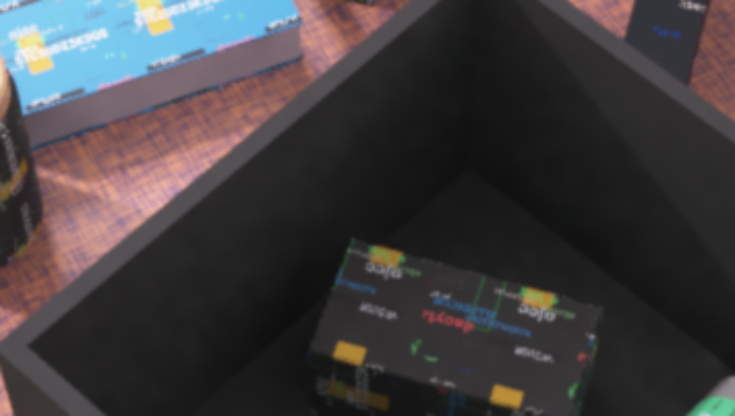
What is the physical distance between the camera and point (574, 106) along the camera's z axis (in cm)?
101.1

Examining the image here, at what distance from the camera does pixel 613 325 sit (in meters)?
1.07

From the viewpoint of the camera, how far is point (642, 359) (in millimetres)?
1064

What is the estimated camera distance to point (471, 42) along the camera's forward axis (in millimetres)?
1031

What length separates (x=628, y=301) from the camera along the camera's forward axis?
1.08 m

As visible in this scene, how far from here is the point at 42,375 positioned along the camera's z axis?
0.87 meters

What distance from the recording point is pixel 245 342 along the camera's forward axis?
1042 millimetres

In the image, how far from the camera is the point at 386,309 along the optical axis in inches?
39.10

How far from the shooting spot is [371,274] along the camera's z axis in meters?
1.00
